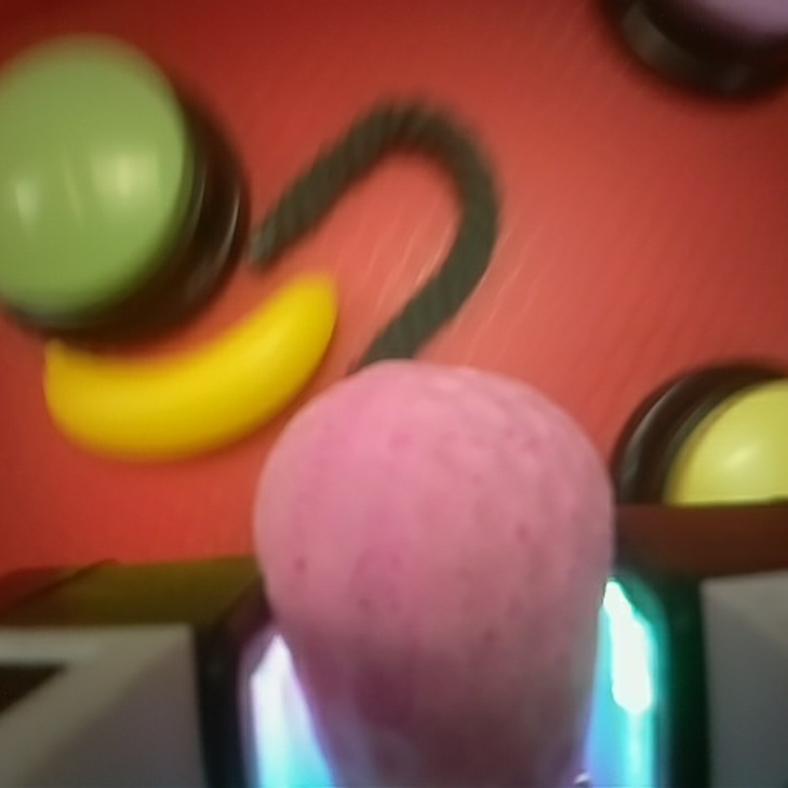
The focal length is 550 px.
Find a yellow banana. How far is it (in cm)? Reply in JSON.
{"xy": [190, 379], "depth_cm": 16.6}
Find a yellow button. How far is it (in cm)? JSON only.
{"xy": [783, 442], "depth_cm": 15.3}
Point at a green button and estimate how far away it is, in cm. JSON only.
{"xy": [72, 170], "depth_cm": 14.7}
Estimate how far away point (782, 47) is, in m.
0.18
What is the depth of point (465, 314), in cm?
18.8
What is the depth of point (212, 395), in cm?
16.6
